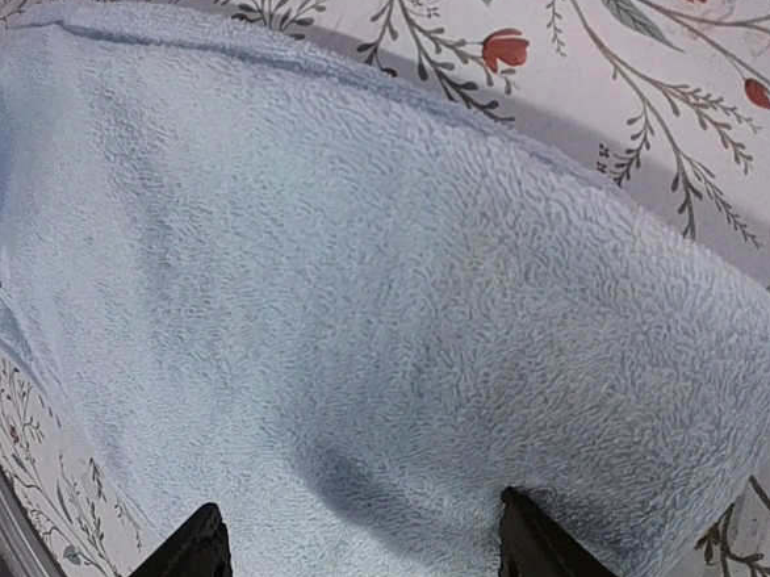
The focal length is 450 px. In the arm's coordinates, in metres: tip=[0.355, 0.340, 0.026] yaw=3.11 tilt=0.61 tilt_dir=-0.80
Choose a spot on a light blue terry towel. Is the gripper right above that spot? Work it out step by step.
Light blue terry towel: at (321, 304)
Where the gripper would land: (385, 504)
Error right in the image ≈ -0.016 m
Error up in the image ≈ 0.051 m
Image right, in the arm's axes = (cos(yaw), sin(yaw)) = (cos(3.11), sin(3.11)) = (-1.000, 0.032)
Image up, in the arm's axes = (-sin(yaw), cos(yaw)) = (-0.032, -1.000)
Move = error right × image right + error up × image up = -0.016 × (-1.000, 0.032) + 0.051 × (-0.032, -1.000) = (0.014, -0.052) m
Target = tip + move = (0.355, 0.340) + (0.014, -0.052) = (0.369, 0.288) m
Length of the move = √(0.014² + (-0.052)²) = 0.054 m
Lined up (within 0.02 m)? 0.054 ≥ 0.02, so no
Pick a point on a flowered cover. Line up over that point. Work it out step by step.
Flowered cover: at (648, 82)
Where the gripper would land: (385, 504)
Error right in the image ≈ 0.063 m
Error up in the image ≈ 0.099 m
Image right, in the arm's axes = (cos(yaw), sin(yaw)) = (cos(3.11), sin(3.11)) = (-1.000, 0.032)
Image up, in the arm's axes = (-sin(yaw), cos(yaw)) = (-0.032, -1.000)
Move = error right × image right + error up × image up = 0.063 × (-1.000, 0.032) + 0.099 × (-0.032, -1.000) = (-0.066, -0.097) m
Target = tip + move = (0.355, 0.340) + (-0.066, -0.097) = (0.289, 0.243) m
Length of the move = √((-0.066)² + (-0.097)²) = 0.117 m
Lined up already (within 0.02 m)? 0.117 ≥ 0.02, so no
